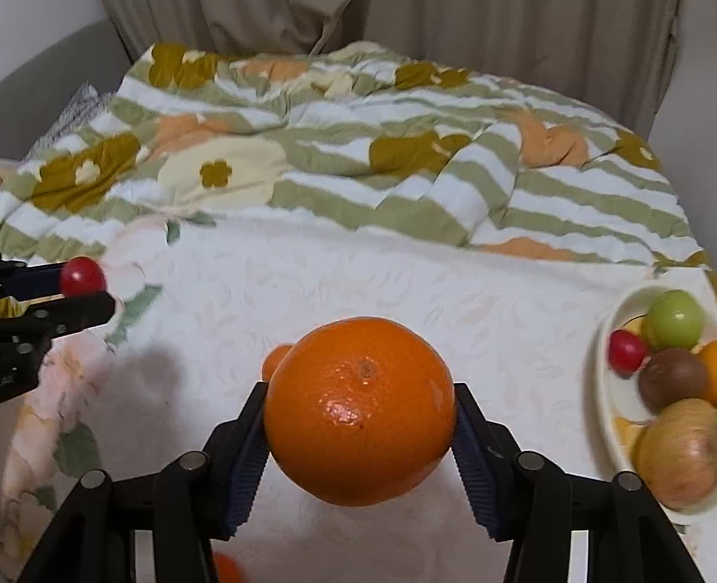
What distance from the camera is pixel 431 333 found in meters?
0.243

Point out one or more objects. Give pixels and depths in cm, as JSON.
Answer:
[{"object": "cream oval plate", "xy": [612, 422], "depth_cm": 16.4}, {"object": "green-striped floral blanket", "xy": [300, 161], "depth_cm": 63.7}, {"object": "white patterned cloth", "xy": [358, 288], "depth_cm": 26.7}, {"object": "red fruit", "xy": [81, 276], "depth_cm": 14.6}]

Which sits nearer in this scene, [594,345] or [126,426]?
[126,426]

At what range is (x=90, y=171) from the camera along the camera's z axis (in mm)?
669

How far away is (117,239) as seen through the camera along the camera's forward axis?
312mm

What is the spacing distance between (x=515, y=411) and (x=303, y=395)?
0.175m

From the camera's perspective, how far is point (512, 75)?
40.07 inches

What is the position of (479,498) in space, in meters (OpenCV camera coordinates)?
(0.029, 0.050, 0.072)

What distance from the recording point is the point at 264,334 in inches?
9.74

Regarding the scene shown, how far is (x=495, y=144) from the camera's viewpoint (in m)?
0.609

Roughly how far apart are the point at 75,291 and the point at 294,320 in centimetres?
15.2

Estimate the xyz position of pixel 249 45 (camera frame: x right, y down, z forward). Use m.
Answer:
(-0.393, -0.892, 1.017)

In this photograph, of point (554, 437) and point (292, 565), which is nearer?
point (292, 565)

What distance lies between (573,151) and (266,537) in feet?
2.867

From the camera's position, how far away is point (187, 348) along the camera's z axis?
0.242 m

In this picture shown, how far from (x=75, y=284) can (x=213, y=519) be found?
0.517ft

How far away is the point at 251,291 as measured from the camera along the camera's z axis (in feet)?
0.884

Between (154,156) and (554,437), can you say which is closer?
(554,437)
